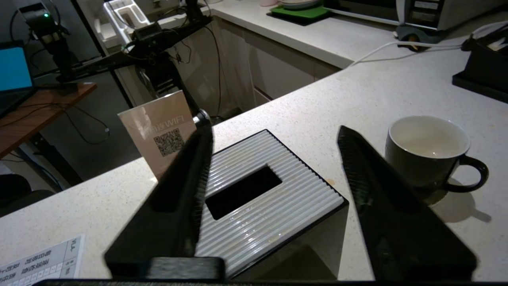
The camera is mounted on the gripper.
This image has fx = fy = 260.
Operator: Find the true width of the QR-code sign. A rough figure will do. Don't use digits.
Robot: Forty-three millimetres.
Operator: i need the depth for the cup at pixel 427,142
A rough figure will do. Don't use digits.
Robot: Three hundred sixty-one millimetres.
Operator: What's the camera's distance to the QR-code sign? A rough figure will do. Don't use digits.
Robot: Four hundred forty-six millimetres.
